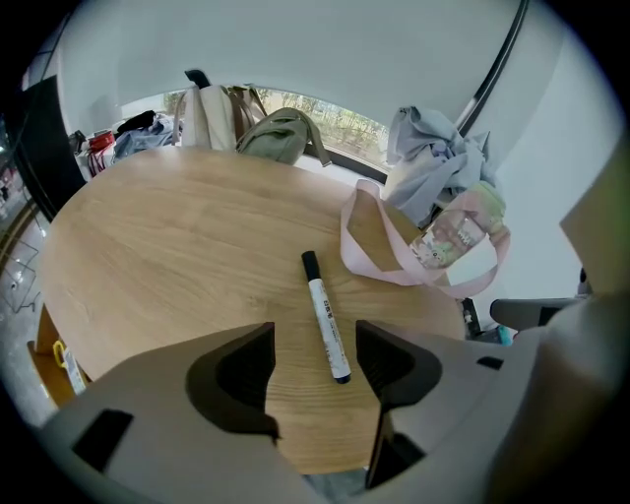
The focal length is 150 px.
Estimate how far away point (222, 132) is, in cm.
30.2
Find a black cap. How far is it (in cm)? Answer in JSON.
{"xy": [311, 267], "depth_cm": 17.2}
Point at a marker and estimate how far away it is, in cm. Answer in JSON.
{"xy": [333, 346], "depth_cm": 12.7}
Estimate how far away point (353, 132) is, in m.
0.667
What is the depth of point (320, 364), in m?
0.124
